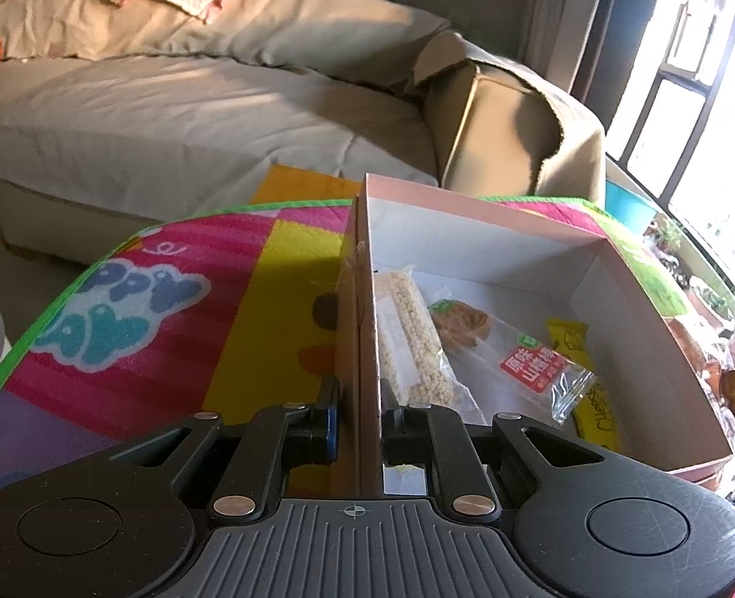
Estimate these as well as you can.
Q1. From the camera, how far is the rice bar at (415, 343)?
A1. Relative to the camera, the rice bar at (415, 343) sits at a depth of 8.1 in.

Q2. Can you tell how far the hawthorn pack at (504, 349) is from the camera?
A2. The camera depth at the hawthorn pack at (504, 349) is 8.6 in.

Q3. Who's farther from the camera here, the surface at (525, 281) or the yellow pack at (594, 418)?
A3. From the camera's viewpoint, the farther of the surface at (525, 281) and the yellow pack at (594, 418) is the surface at (525, 281).

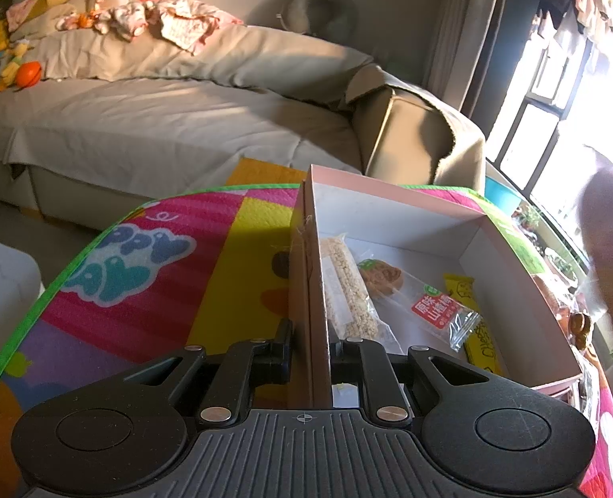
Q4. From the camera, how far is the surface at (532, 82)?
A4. Relative to the camera, the surface at (532, 82) sits at a depth of 86.4 in.

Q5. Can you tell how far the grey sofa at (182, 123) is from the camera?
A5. The camera depth at the grey sofa at (182, 123) is 25.8 in.

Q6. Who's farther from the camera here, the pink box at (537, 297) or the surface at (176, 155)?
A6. From the camera's viewpoint, the farther of the pink box at (537, 297) and the surface at (176, 155) is the surface at (176, 155).

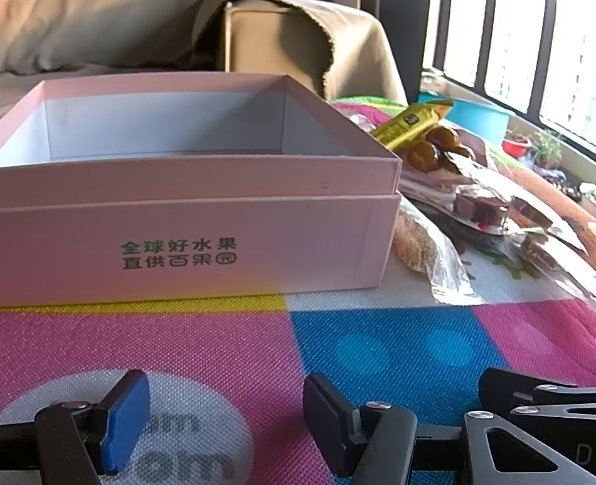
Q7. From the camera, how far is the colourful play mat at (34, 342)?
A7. Relative to the camera, the colourful play mat at (34, 342) sits at a depth of 6.6 in.

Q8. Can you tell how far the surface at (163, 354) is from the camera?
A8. The camera depth at the surface at (163, 354) is 6.9 in.

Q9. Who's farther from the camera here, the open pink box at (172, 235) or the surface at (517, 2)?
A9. From the camera's viewpoint, the farther of the open pink box at (172, 235) and the surface at (517, 2) is the surface at (517, 2).

